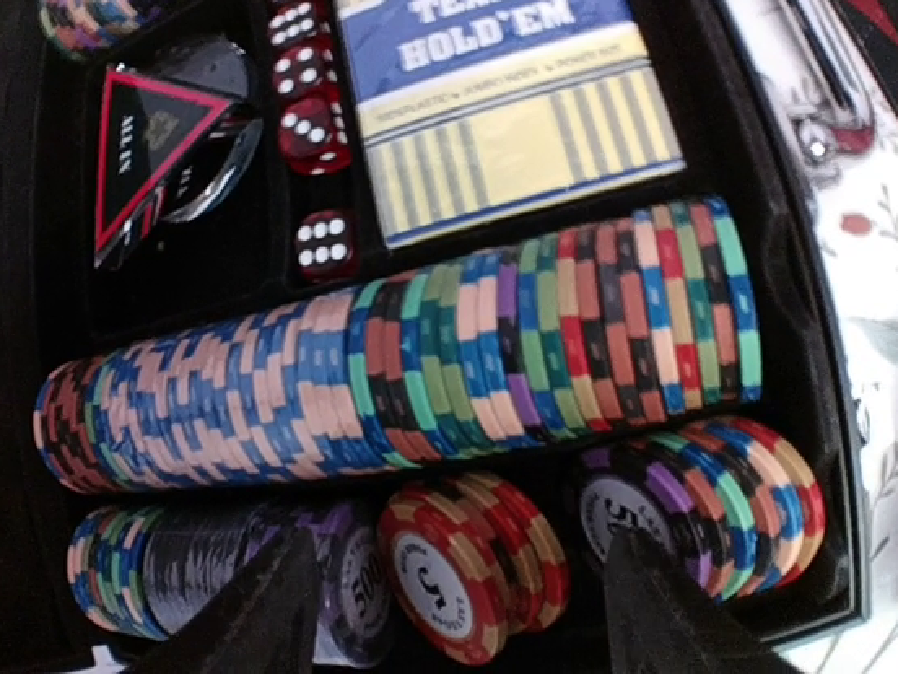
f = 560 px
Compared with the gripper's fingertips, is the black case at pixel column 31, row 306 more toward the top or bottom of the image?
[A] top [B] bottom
[A] top
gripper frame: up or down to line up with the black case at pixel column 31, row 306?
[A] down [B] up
[B] up
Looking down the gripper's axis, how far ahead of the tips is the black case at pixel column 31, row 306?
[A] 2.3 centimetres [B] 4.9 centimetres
[B] 4.9 centimetres
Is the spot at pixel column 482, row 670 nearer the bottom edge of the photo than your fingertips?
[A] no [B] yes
[B] yes
